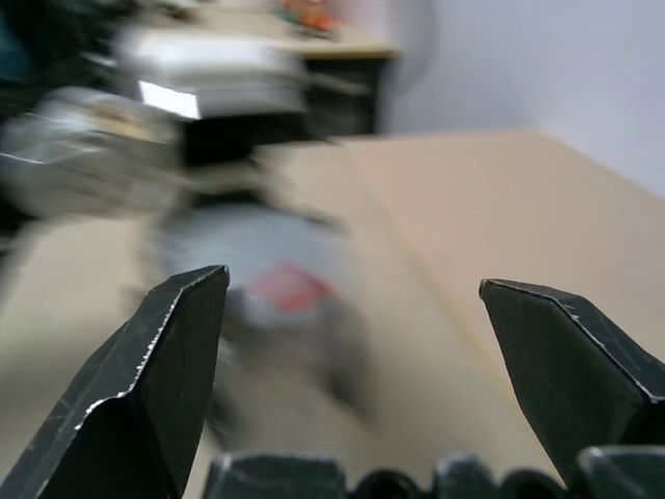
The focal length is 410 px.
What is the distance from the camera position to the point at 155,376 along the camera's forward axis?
61 millimetres

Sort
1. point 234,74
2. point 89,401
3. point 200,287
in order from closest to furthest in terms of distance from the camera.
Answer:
1. point 89,401
2. point 200,287
3. point 234,74

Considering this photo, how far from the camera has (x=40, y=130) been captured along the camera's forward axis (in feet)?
0.64

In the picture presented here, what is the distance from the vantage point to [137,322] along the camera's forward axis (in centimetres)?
6.7

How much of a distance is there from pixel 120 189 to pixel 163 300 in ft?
0.55

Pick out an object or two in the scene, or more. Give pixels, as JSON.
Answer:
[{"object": "jar", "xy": [261, 280]}]

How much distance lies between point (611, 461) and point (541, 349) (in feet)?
0.09

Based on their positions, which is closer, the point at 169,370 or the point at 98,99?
the point at 169,370

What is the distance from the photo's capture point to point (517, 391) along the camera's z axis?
88mm

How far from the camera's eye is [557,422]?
0.07 meters

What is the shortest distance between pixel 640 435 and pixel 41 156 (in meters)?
0.24

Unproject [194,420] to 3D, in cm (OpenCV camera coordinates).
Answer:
(-2.4, 3.1, 7.4)

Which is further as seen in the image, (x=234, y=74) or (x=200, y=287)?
(x=234, y=74)

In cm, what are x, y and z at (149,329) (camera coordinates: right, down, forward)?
(-2.9, 1.3, 6.6)

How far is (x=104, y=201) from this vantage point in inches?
8.58

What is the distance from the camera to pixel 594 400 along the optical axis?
0.213ft

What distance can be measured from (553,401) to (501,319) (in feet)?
0.07

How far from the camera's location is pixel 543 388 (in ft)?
0.25
